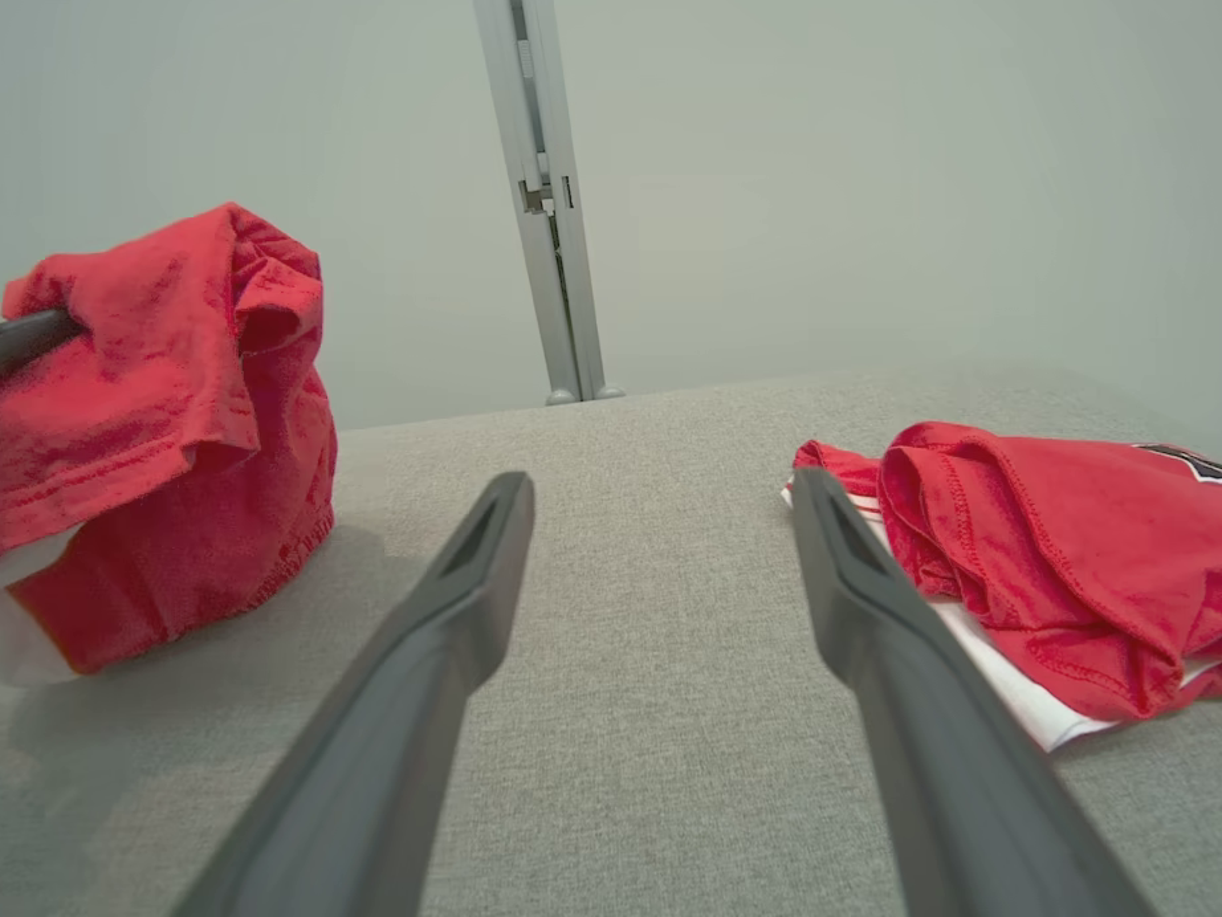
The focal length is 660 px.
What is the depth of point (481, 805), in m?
0.228
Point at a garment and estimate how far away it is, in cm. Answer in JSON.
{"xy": [149, 400], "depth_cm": 21.0}
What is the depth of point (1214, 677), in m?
0.235
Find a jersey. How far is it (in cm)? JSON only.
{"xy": [1117, 558], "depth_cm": 25.7}
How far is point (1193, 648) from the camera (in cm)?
22.7
